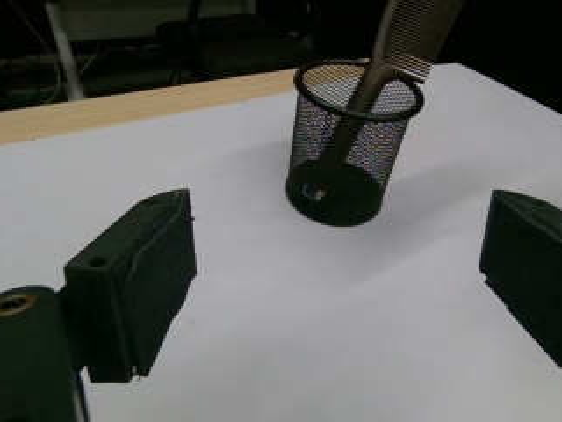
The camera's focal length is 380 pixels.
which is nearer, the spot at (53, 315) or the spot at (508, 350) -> The spot at (53, 315).
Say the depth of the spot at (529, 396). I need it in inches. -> 8.1 inches.
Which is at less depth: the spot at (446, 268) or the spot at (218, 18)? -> The spot at (446, 268).
